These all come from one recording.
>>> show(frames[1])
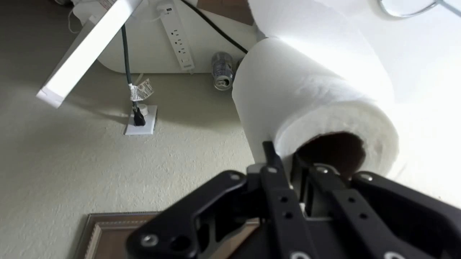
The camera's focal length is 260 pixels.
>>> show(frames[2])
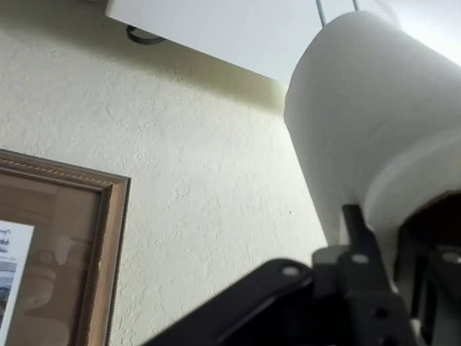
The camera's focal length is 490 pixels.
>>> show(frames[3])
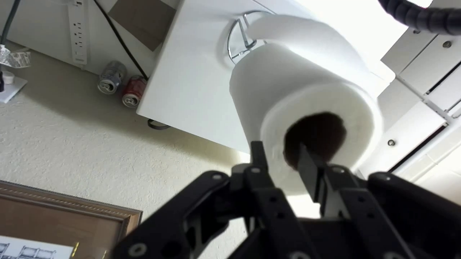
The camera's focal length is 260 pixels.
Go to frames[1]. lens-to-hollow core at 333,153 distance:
171 millimeters
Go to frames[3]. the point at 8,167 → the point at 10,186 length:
63 millimeters
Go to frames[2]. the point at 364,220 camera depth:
150 millimeters
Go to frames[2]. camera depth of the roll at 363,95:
172 millimeters
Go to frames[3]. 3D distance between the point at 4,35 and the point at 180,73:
408 millimeters
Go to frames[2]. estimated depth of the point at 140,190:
730 millimeters
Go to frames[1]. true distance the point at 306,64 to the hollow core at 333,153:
61 millimeters
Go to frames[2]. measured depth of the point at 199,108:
868 millimeters
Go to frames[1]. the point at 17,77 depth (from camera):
771 millimeters
